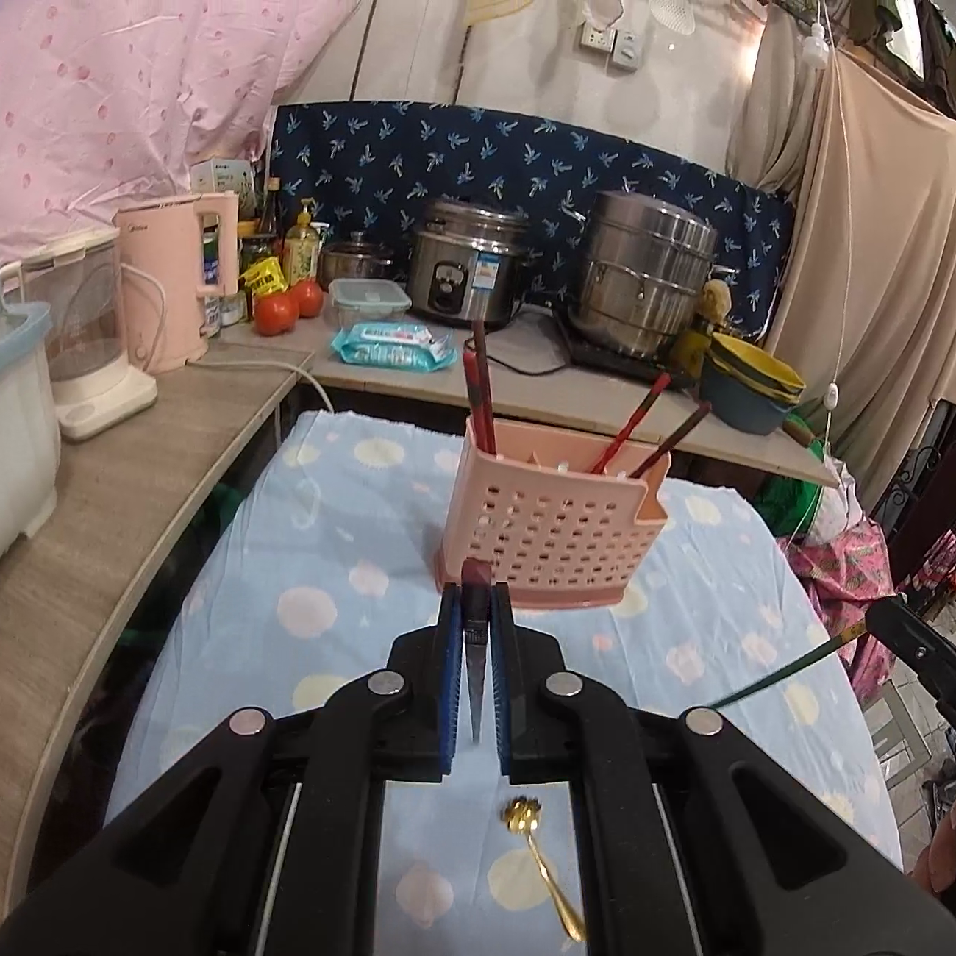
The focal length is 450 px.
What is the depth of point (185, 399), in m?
0.47
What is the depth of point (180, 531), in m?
0.33
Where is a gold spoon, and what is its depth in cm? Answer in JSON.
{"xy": [521, 815], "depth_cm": 23.2}
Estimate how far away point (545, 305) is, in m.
1.21
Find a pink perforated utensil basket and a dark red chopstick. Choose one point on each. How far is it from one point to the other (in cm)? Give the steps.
Pink perforated utensil basket: at (570, 535), depth ≈ 34.8 cm
Dark red chopstick: at (656, 393), depth ≈ 36.3 cm
Offset in the image plane ≈ 14.3 cm
Depth offset = 36.3 - 34.8 = 1.5 cm
Total distance = √(offset in the image plane² + depth offset²) = √(14.3² + 1.5²) = 14.4 cm
